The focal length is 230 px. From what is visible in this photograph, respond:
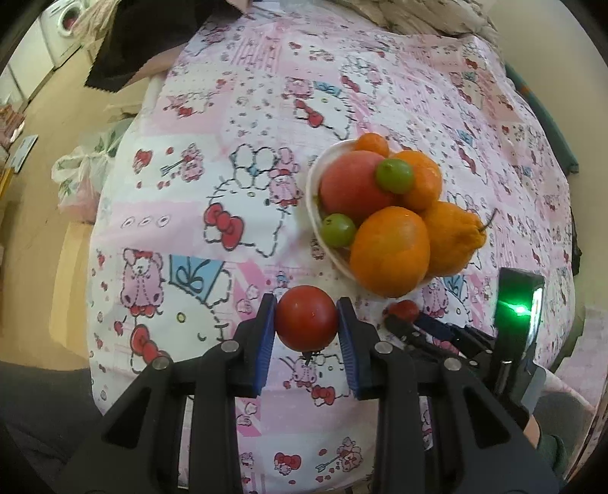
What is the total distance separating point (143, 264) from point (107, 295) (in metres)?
0.052

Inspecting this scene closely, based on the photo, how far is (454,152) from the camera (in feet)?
1.201

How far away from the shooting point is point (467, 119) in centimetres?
44.2

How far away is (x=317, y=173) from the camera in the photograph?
0.809 feet

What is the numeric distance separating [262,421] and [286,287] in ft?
0.438

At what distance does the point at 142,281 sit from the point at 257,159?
178mm

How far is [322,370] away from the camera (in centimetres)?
19.8

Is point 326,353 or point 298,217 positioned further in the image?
point 298,217

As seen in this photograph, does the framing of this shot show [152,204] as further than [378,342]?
Yes

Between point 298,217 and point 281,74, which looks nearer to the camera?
point 298,217

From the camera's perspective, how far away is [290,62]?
0.329 meters

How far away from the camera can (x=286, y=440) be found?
16.2cm

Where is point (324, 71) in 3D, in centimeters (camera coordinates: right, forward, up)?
(3.6, 34.6, 31.7)

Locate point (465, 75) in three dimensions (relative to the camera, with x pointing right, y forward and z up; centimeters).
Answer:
(51.5, 46.7, 53.9)

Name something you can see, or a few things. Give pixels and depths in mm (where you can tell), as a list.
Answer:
- round red tomato [306,317]: 107 mm
- white bowl [314,198]: 236 mm
- red fruit [353,186]: 209 mm
- wall [562,46]
- black cloth [137,42]
- bumpy tangerine [454,238]: 189 mm

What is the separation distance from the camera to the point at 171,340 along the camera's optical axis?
0.560 feet

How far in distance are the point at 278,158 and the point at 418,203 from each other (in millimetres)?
162

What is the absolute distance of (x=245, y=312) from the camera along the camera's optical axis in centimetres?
19.6
